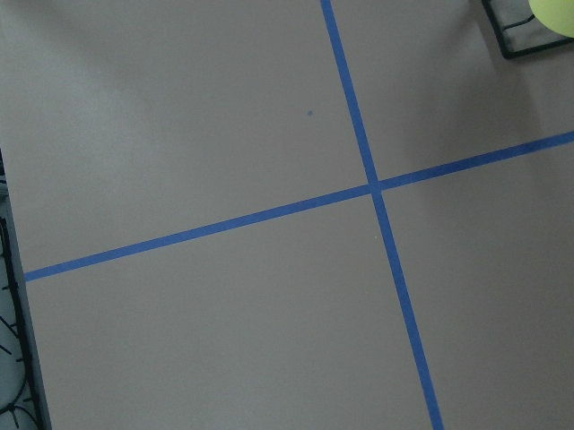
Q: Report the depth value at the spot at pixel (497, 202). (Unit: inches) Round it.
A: 16 in.
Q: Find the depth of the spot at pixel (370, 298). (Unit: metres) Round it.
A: 0.41 m.
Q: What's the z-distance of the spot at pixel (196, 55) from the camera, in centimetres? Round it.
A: 46 cm.
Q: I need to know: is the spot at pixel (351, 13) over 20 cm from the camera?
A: Yes.
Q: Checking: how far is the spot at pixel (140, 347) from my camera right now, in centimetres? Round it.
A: 45 cm.
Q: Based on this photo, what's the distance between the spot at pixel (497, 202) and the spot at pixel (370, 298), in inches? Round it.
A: 6 in.
